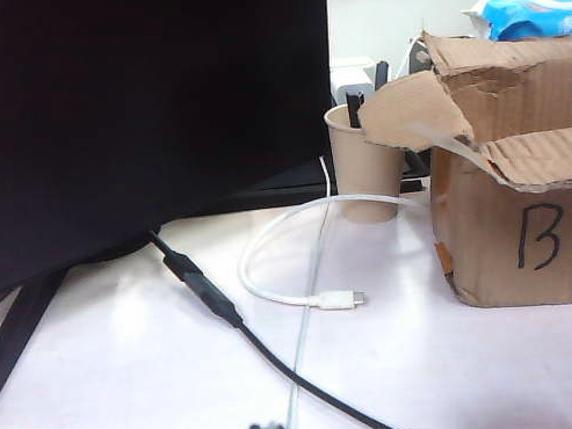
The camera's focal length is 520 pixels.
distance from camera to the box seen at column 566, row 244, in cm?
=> 33.0
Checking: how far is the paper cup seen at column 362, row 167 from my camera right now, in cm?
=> 44.7
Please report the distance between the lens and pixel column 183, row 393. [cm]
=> 31.8
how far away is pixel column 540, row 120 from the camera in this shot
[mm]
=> 389
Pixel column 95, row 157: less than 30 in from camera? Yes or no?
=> yes
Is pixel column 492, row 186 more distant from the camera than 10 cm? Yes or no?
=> yes
